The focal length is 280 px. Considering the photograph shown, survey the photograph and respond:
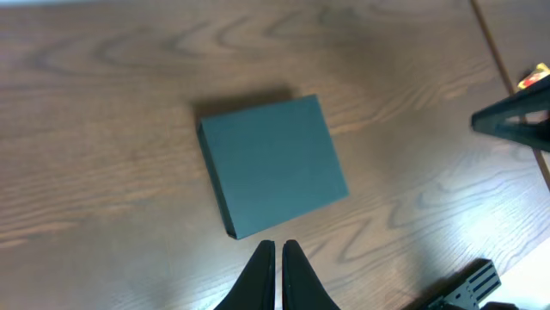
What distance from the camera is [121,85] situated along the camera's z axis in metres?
0.454

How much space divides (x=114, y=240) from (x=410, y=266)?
1.847ft

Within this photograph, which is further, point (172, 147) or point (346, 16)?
point (346, 16)

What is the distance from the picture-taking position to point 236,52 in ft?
1.758

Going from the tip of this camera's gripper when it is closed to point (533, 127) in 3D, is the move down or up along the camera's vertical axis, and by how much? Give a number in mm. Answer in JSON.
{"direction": "up", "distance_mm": 58}

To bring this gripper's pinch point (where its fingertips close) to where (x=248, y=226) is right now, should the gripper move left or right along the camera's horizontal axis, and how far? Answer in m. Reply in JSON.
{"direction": "left", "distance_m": 0.040}

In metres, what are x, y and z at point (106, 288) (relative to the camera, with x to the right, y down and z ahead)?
(-0.247, 0.191, 0.399)

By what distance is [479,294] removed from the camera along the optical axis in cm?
61.2

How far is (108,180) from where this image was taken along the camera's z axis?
1.392 feet

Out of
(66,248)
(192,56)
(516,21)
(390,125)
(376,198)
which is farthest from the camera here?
(516,21)

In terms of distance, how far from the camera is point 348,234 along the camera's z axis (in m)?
0.549

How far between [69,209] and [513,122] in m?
0.544

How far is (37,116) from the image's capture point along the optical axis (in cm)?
40.7

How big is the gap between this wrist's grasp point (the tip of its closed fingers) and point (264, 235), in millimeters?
412

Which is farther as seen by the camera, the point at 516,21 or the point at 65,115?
the point at 516,21

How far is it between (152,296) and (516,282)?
0.835 meters

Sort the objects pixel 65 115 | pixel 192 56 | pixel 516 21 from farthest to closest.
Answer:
pixel 516 21, pixel 192 56, pixel 65 115

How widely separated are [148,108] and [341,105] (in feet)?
1.242

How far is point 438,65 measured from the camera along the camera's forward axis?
2.389ft

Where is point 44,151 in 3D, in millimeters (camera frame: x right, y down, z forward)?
(-340, -6, 403)

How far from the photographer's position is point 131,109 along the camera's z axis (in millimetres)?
454

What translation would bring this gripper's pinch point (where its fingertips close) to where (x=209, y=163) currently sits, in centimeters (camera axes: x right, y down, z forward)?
(-10.4, -2.2, 33.9)

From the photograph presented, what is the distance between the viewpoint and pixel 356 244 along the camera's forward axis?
552 mm

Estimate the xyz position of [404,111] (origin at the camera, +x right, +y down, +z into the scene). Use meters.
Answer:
(0.301, -0.104, 0.658)

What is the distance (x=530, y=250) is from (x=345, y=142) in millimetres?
609

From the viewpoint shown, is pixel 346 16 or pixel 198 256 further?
pixel 346 16

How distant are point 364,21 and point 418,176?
38.4 centimetres
